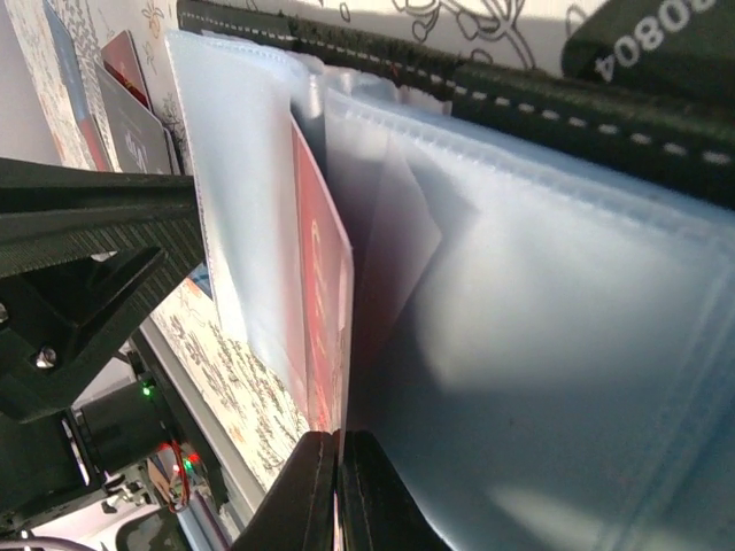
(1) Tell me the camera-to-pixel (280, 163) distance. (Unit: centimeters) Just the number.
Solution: 9.5
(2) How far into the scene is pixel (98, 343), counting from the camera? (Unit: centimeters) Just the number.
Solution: 14.6
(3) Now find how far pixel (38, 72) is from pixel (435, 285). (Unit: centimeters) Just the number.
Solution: 48.5
